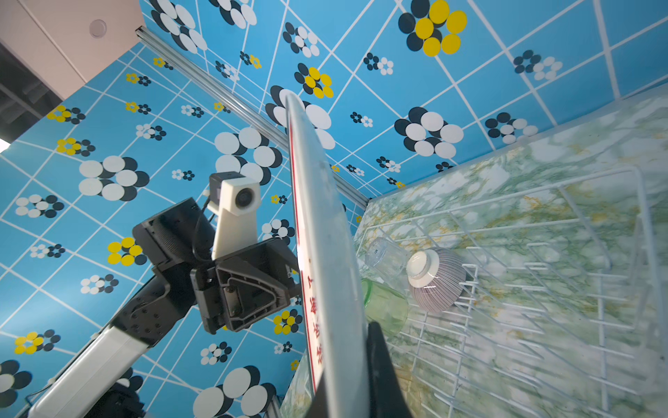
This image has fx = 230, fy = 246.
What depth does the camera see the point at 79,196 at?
Approx. 24.9 inches.
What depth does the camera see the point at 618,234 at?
Approx. 10.9 inches.
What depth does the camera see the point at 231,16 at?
Approx. 22.7 inches.
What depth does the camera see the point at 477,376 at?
Approx. 12.7 inches.
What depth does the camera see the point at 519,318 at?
Approx. 12.5 inches.
